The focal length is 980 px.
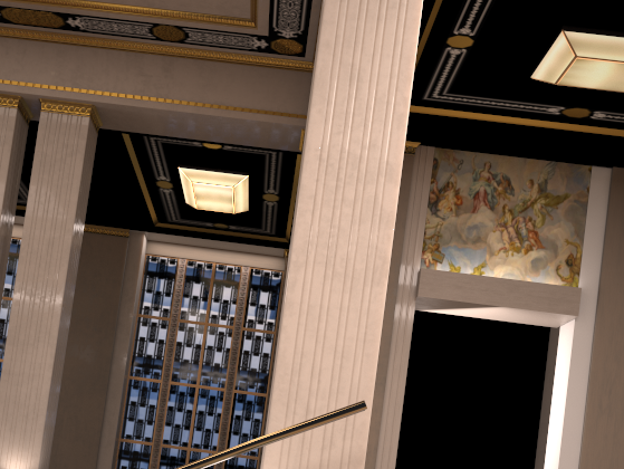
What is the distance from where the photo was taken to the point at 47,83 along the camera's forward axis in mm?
13938

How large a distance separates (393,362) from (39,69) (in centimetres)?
634

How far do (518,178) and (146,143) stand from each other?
18.6 ft

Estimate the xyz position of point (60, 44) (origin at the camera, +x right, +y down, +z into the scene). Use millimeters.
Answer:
(-3495, -2621, 14097)

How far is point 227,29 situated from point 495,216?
14.4 ft

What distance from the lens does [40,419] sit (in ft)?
42.4

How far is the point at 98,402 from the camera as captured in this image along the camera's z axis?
771 inches

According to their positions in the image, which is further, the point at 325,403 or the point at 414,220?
the point at 414,220

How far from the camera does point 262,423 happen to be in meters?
20.3

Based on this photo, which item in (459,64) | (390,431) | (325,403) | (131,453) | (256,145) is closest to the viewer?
(325,403)

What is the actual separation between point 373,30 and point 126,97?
711 cm

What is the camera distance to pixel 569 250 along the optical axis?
14.0 meters

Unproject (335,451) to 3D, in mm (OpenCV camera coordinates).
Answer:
(175, 1487, 6730)

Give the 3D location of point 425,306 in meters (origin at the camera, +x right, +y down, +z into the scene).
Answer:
(1.60, 1.02, 14.15)

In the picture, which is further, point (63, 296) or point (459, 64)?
point (63, 296)

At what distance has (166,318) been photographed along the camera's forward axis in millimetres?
20751

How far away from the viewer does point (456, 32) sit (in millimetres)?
11410

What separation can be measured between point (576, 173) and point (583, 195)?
322 millimetres

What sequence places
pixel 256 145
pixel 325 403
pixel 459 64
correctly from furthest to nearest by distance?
pixel 256 145, pixel 459 64, pixel 325 403

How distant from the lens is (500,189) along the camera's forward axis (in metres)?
14.2

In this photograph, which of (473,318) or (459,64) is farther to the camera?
(473,318)

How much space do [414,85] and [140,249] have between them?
932 centimetres

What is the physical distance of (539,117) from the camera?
13.3m
